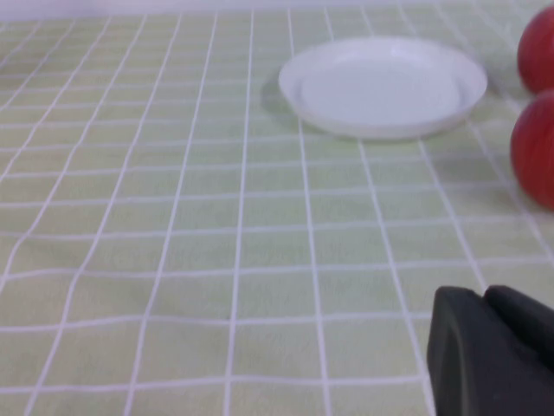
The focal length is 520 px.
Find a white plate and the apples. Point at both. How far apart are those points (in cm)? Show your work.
White plate: pixel (381, 86), depth ≈ 54.6 cm
Apples: pixel (535, 146), depth ≈ 34.9 cm
Offset in the image plane ≈ 10.8 cm
Depth offset = 54.6 − 34.9 = 19.7 cm
Total distance = √(offset in the image plane² + depth offset²) = √(10.8² + 19.7²) = 22.5 cm
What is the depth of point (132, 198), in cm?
43.3
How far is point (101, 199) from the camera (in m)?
0.435
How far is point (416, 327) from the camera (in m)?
0.304
